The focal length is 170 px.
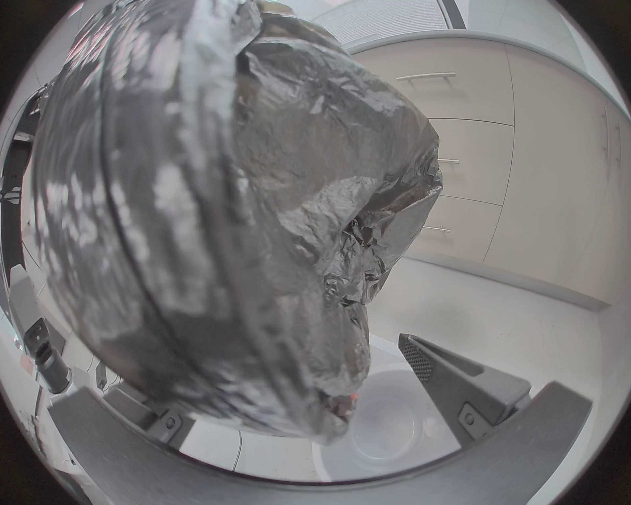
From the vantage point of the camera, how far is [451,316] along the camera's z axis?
46.7 cm

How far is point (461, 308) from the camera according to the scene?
474 millimetres

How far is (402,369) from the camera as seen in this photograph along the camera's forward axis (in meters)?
0.218

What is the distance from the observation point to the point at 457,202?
41.7 centimetres

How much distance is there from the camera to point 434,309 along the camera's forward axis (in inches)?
20.06

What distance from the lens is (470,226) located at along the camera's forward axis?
42.6cm

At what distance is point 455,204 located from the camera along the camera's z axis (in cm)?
42.6

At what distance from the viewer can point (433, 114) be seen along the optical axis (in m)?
0.313
